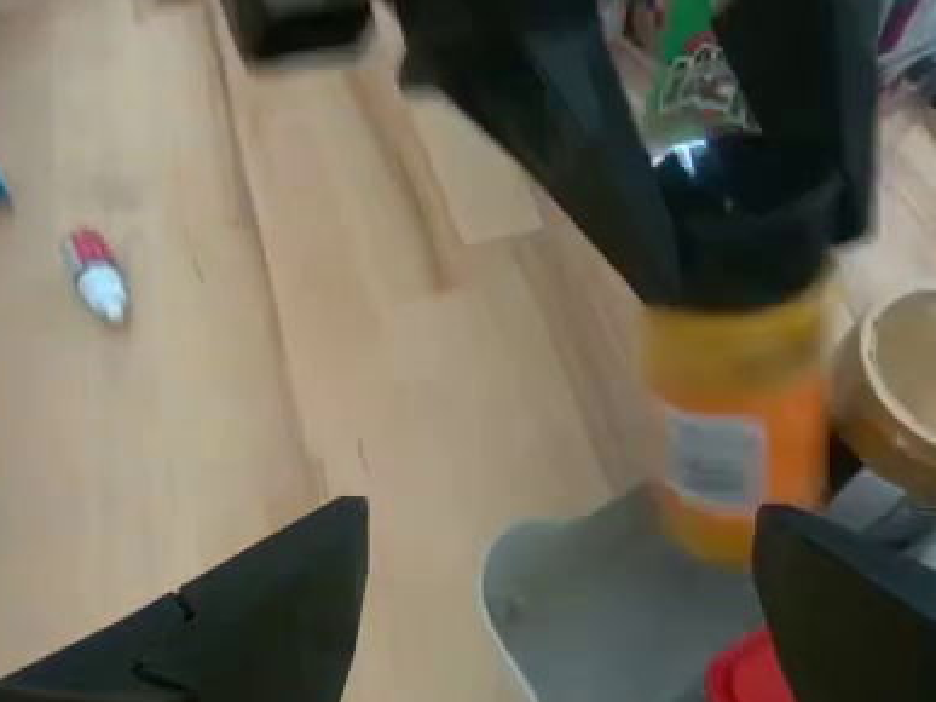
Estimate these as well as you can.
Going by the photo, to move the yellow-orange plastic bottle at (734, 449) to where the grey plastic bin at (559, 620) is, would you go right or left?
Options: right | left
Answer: left
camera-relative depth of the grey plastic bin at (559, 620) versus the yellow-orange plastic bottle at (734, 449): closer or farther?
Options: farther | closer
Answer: farther
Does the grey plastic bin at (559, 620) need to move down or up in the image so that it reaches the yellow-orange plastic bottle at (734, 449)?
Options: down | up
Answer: up
